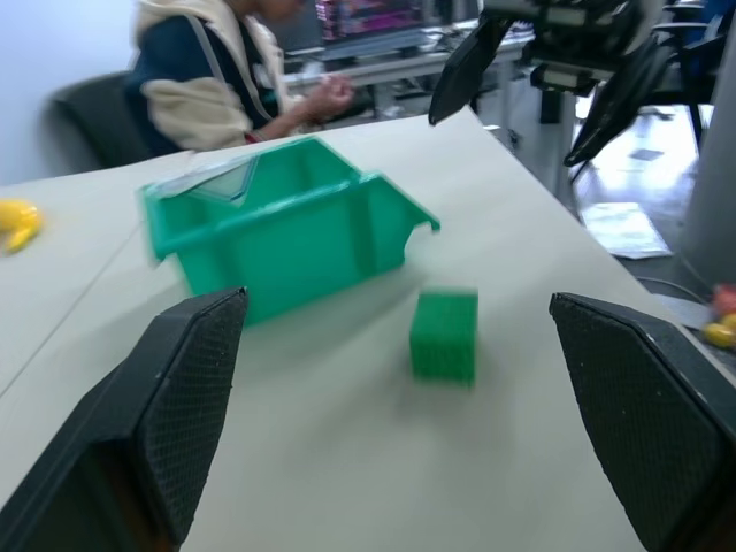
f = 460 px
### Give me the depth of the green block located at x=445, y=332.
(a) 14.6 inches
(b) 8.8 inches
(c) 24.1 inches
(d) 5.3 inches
b

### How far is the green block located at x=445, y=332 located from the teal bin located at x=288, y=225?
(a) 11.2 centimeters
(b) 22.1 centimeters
a

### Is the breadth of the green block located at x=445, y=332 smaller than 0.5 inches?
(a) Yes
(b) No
b

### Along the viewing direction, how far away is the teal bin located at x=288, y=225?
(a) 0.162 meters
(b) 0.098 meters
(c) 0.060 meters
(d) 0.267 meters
d

